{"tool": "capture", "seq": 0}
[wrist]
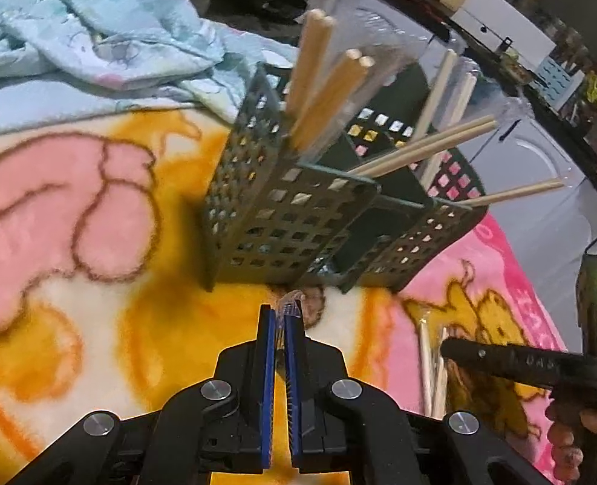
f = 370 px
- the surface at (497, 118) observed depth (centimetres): 16.3
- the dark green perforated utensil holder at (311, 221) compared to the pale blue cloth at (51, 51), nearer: dark green perforated utensil holder
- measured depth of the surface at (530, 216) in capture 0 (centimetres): 134.7
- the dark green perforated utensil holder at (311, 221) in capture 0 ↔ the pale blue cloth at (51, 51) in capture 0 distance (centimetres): 27.4
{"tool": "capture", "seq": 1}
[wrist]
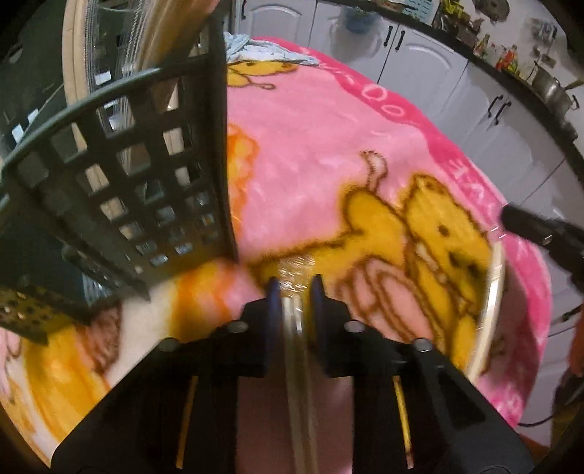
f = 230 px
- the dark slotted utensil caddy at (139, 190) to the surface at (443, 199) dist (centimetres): 22.9
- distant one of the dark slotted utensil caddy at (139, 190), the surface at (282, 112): surface at (282, 112)
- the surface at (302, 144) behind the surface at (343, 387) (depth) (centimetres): 8.3
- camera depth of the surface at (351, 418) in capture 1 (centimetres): 8.7
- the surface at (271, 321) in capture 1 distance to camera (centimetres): 8.5
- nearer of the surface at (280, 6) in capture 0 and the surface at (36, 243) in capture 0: surface at (36, 243) in capture 0
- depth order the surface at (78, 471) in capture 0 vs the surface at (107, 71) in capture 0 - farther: surface at (107, 71) in capture 0
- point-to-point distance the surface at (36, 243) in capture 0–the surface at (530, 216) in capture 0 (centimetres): 162.7
